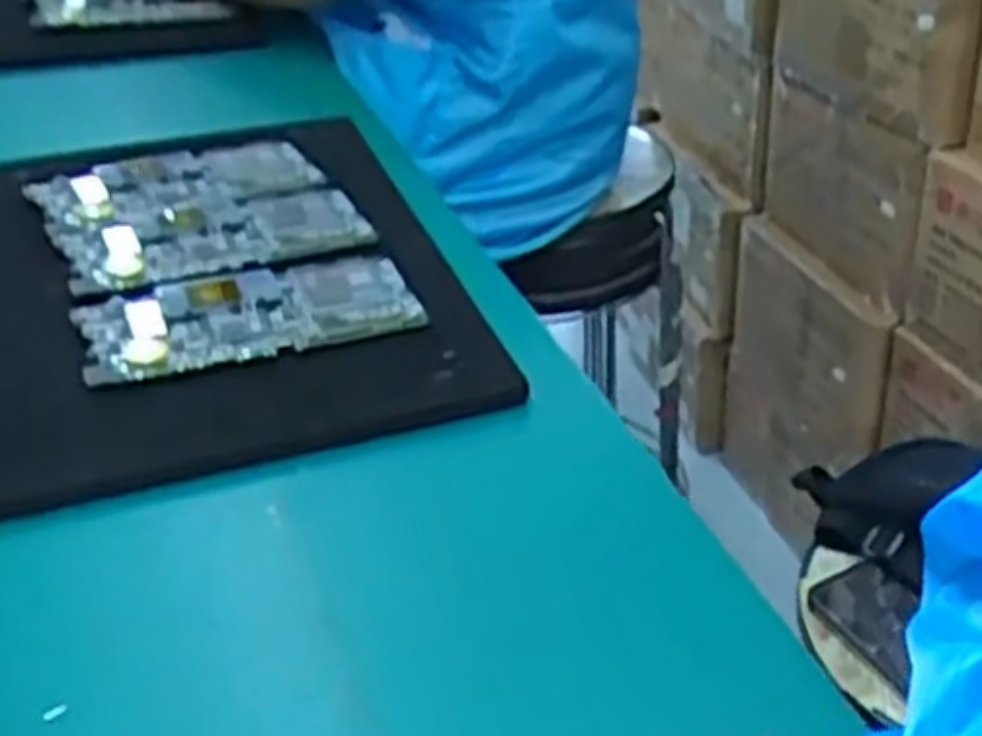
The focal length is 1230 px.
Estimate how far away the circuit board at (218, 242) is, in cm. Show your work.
Opposite edges: (69, 268), (363, 215)
Physical span ≈ 15.9 cm
Apparent span = √((363 − 69)² + (268 − 215)²) = 299 px
Depth = focal length × physical span / apparent span = 1230 × 15.9 / 299 = 65.4 cm
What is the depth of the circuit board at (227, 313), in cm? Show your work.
Opposite edges: (82, 365), (420, 302)
Physical span ≈ 16.5 cm
Apparent span = √((420 − 82)² + (365 − 302)²) = 344 px
Depth = focal length × physical span / apparent span = 1230 × 16.5 / 344 = 59.0 cm
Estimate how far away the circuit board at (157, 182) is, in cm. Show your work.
Opposite edges: (44, 217), (321, 171)
Physical span ≈ 16.1 cm
Apparent span = √((321 − 44)² + (217 − 171)²) = 281 px
Depth = focal length × physical span / apparent span = 1230 × 16.1 / 281 = 70.5 cm
